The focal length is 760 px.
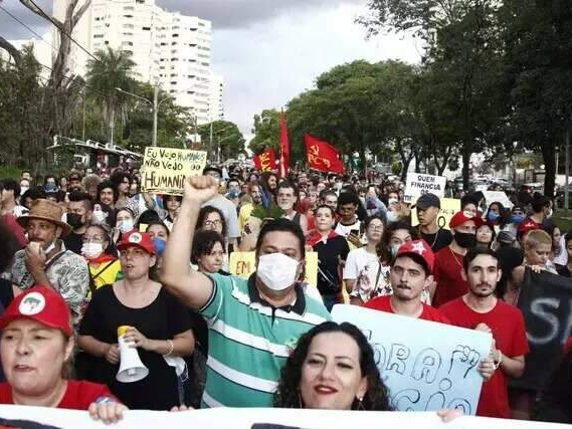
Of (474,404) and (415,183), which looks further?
(415,183)

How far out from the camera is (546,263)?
628cm

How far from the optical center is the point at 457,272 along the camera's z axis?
6012mm

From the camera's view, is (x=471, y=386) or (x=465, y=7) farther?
(x=465, y=7)

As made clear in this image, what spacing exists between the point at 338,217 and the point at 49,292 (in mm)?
6237

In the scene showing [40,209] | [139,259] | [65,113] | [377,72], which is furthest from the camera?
[377,72]

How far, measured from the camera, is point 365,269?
6.08 m

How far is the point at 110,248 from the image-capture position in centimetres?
678

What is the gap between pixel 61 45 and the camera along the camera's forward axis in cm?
3164

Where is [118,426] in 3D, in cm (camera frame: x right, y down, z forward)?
(-61, 77, 276)

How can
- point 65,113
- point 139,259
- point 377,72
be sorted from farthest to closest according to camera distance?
point 377,72
point 65,113
point 139,259

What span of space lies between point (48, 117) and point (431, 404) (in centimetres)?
2874

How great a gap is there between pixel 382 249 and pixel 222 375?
287 centimetres

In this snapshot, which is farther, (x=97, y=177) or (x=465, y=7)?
(x=465, y=7)

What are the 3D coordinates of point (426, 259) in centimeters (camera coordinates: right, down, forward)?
(79, 25, 423)

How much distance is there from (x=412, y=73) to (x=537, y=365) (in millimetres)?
30669

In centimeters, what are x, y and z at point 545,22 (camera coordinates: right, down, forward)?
(697, -516, 2031)

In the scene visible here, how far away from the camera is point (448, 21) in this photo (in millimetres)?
28355

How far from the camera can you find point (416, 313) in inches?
161

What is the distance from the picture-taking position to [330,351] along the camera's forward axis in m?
3.04

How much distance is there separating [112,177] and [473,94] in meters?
19.0

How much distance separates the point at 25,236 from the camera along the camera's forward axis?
6118mm

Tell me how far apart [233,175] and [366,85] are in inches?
1386
